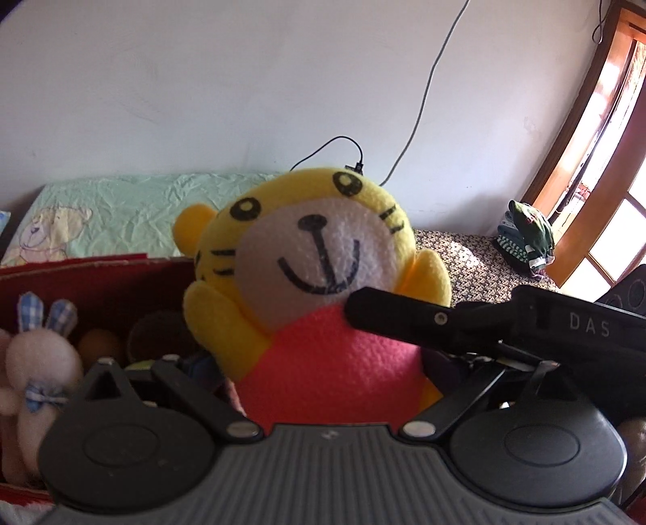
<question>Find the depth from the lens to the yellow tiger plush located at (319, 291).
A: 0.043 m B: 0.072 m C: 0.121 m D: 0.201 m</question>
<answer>C</answer>
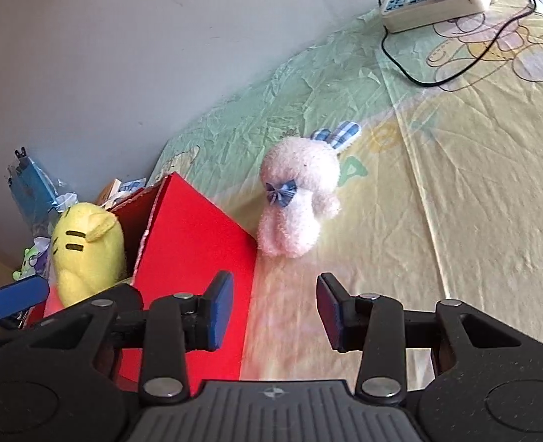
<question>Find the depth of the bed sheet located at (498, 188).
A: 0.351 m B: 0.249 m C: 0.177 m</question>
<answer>B</answer>
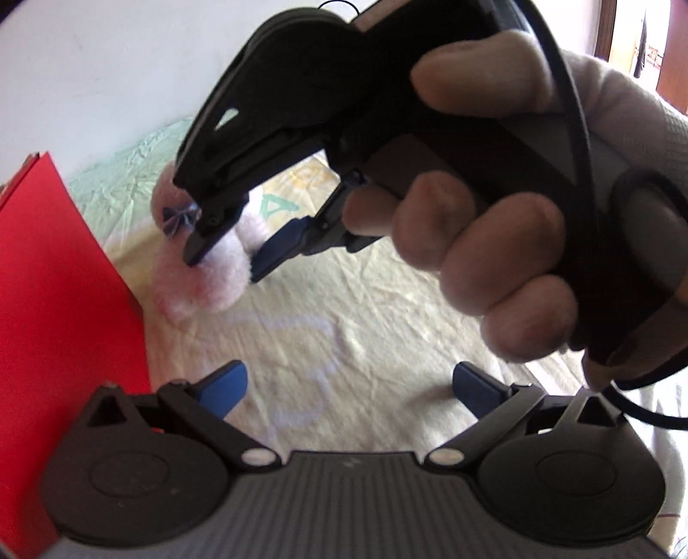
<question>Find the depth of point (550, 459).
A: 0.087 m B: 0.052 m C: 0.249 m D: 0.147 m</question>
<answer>B</answer>
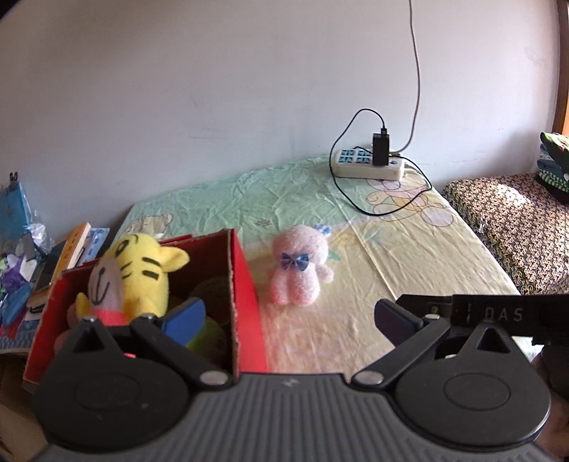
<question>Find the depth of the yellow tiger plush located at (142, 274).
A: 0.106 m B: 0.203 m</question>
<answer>B</answer>
